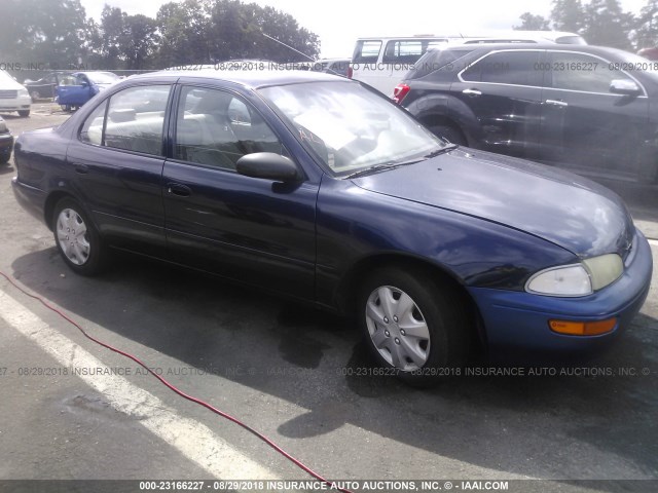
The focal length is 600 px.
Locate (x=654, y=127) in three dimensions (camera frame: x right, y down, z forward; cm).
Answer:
(326, -119, 604)

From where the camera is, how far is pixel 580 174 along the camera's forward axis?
651cm

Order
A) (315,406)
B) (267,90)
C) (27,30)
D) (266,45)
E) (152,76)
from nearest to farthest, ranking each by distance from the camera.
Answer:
1. (315,406)
2. (267,90)
3. (152,76)
4. (266,45)
5. (27,30)

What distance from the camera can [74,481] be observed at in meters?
2.51

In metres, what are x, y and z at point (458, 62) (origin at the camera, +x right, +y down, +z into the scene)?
(1.59, -2.28, 7.43)

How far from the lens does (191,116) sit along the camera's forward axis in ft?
12.6

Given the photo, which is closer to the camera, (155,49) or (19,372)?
(19,372)

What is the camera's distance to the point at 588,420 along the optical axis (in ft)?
9.11

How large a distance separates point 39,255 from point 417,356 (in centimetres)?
382

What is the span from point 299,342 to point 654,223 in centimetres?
391

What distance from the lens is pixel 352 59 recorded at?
13.7 m

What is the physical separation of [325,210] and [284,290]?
0.61m

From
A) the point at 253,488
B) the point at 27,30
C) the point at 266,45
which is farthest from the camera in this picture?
the point at 27,30

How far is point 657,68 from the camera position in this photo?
6.39 m

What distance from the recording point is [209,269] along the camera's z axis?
3846 mm

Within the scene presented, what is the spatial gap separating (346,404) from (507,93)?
5.14 metres

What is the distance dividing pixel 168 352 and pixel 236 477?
48.9 inches

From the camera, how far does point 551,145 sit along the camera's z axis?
671 cm

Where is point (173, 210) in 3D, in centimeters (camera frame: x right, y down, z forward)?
(-100, -23, 385)

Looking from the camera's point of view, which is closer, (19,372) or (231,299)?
(19,372)

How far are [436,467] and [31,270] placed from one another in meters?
3.83

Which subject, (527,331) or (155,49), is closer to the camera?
(527,331)

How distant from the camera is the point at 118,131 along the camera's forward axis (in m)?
4.30
